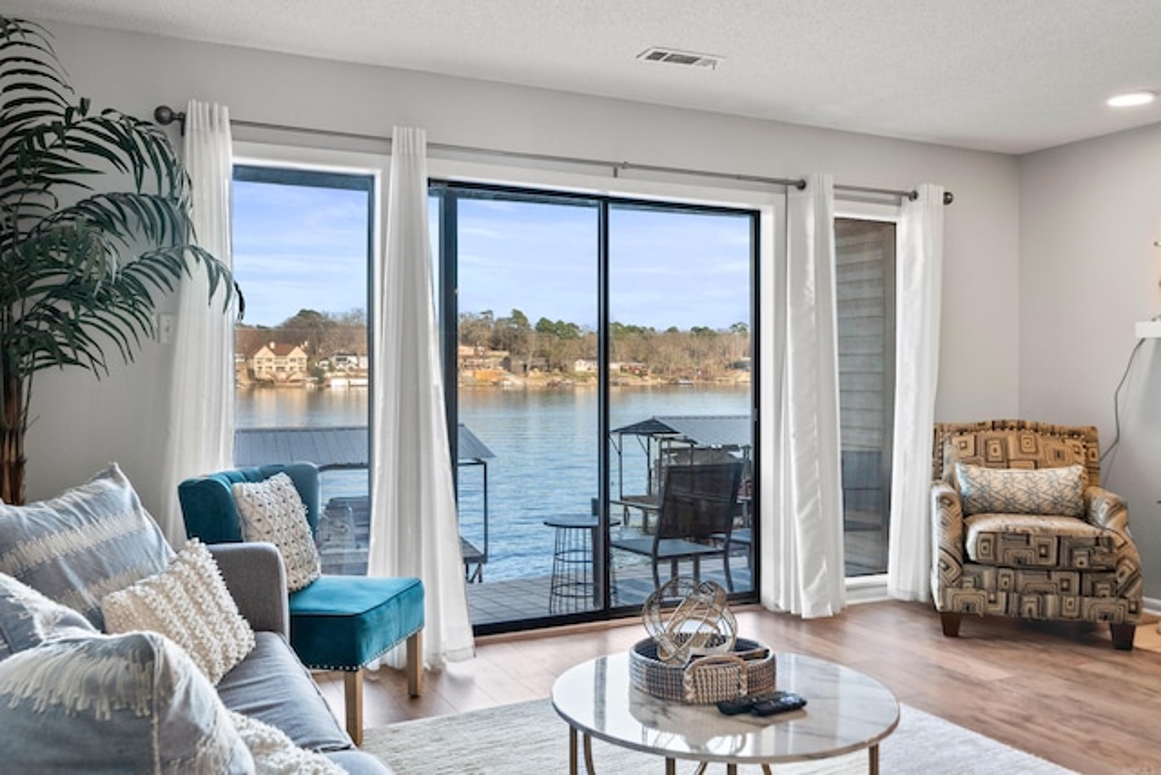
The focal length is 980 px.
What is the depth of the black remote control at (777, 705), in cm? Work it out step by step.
Edges: (749, 711), (806, 701)
Real size across the line of sight ≈ 13.8 cm
Size in pixels = √((806 − 749)² + (711 − 701)²) = 58 px
Depth = focal length × real size ÷ size in pixels = 980 × 13.8 ÷ 58 = 233.2 cm
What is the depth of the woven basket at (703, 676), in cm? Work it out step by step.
Edges: (628, 671), (776, 671)
Real size across the line of sight ≈ 36.2 cm
Size in pixels = 776 − 628 = 148 px
Depth = focal length × real size ÷ size in pixels = 980 × 36.2 ÷ 148 = 239.7 cm
